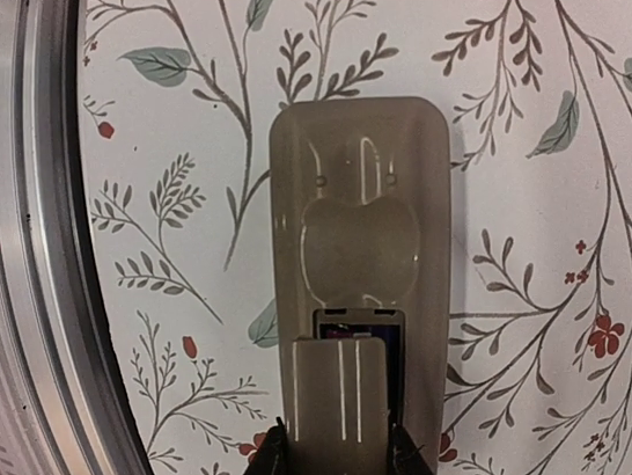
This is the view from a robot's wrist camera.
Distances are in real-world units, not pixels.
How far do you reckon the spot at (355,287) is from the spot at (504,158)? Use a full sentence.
The vector from the spot at (355,287) to the spot at (504,158) has a length of 6.0cm.

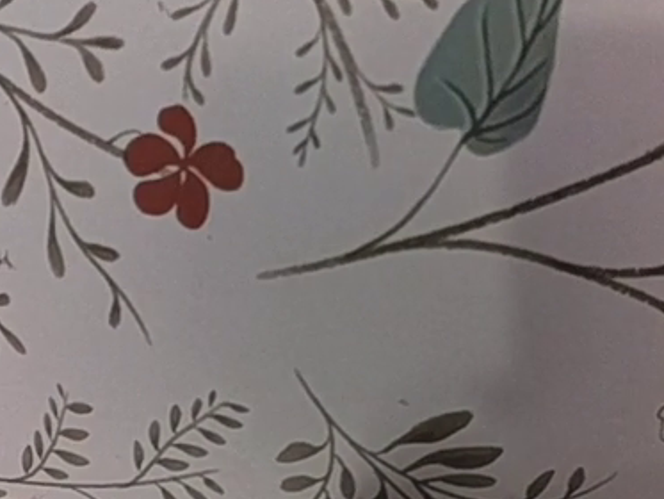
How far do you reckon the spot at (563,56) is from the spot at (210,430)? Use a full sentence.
The vector from the spot at (563,56) to the spot at (210,430) has a length of 7.9cm.

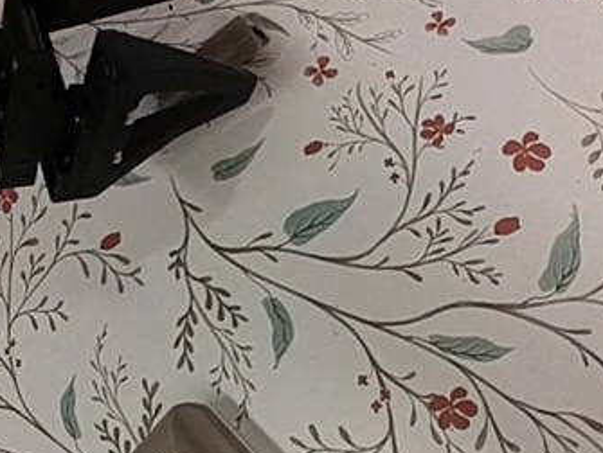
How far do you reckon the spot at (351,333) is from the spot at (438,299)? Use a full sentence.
The vector from the spot at (351,333) to the spot at (438,299) has a length of 3.3cm.

